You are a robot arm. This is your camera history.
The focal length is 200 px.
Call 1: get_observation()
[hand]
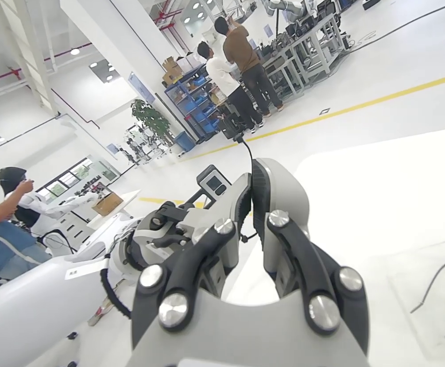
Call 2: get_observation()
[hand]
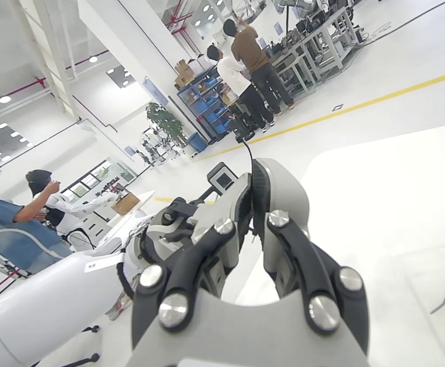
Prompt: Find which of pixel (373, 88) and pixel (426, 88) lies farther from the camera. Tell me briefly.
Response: That would be pixel (373, 88).

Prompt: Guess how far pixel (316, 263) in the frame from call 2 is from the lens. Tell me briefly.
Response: About 0.2 feet.

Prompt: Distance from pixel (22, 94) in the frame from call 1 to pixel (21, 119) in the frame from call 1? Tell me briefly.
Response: Estimated: 2.5 feet.

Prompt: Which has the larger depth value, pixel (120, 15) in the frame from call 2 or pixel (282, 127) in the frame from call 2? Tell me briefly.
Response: That's pixel (120, 15) in the frame from call 2.

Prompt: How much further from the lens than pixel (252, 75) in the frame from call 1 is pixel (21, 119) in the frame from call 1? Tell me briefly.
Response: Approximately 8.7 feet.

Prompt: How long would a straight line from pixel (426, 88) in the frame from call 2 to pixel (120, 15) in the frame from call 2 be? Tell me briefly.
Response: The distance is about 17.9 feet.

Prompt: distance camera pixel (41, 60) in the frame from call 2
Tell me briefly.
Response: It's roughly 17.6 feet from the lens.

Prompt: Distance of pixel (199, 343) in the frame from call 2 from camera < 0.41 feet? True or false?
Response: True.

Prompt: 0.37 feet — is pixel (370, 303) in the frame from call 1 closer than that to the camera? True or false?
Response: False.

